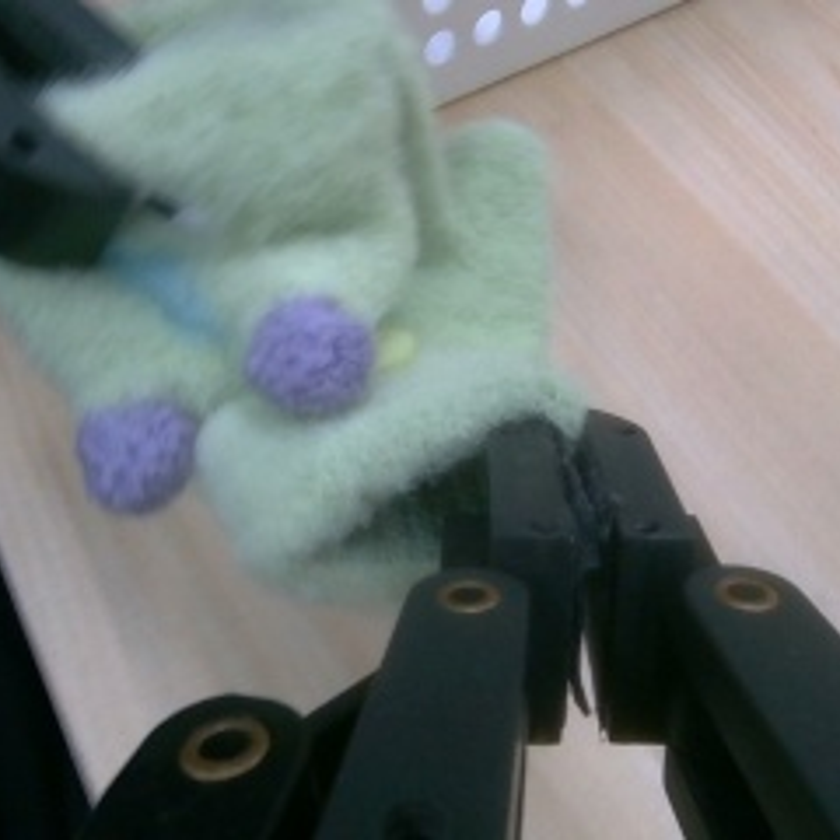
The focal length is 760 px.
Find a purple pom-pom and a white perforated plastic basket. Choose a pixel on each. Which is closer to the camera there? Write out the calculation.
Purple pom-pom: pixel (138, 439), depth ≈ 9.8 cm
White perforated plastic basket: pixel (481, 36), depth ≈ 20.3 cm
Compare the depths: 9.8 < 20.3
Answer: purple pom-pom
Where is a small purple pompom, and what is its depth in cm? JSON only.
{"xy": [313, 351], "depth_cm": 9.5}
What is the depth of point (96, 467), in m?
0.098
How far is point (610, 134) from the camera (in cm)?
21.7
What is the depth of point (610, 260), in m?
0.198
